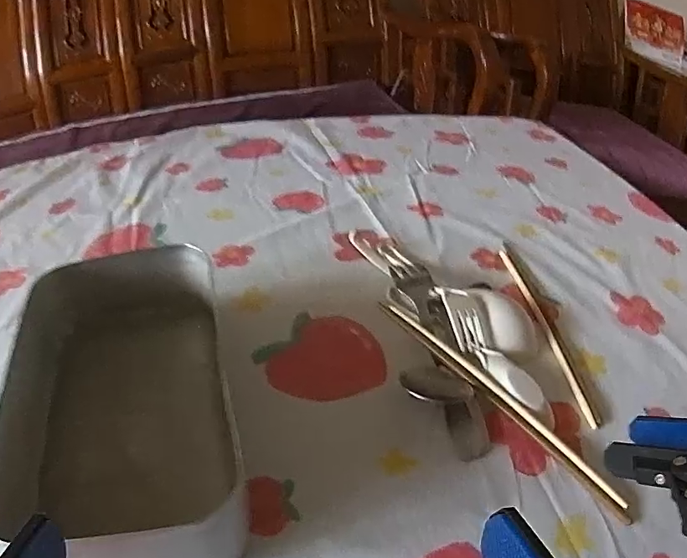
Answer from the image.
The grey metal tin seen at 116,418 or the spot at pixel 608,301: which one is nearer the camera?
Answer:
grey metal tin seen at 116,418
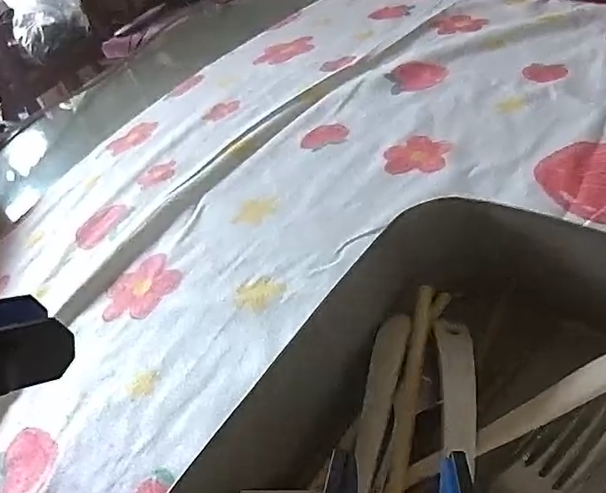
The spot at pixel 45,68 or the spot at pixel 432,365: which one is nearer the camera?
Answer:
spot at pixel 432,365
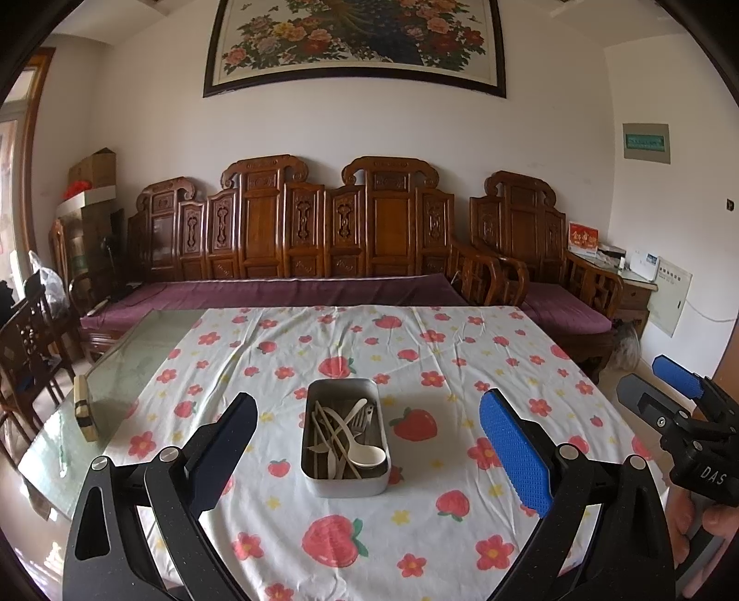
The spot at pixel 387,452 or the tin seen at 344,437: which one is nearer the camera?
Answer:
spot at pixel 387,452
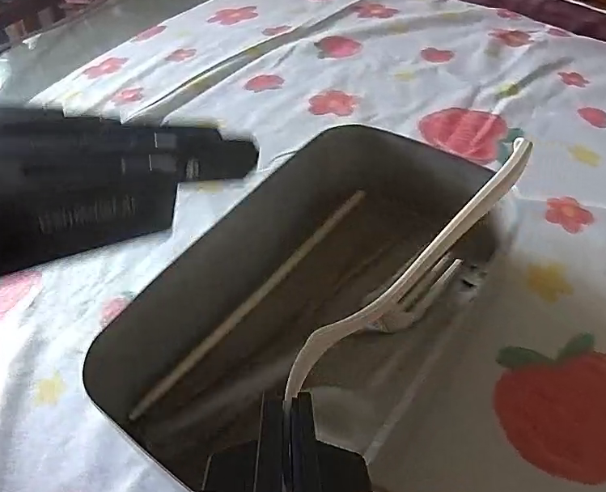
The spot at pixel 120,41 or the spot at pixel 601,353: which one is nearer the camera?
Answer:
spot at pixel 601,353
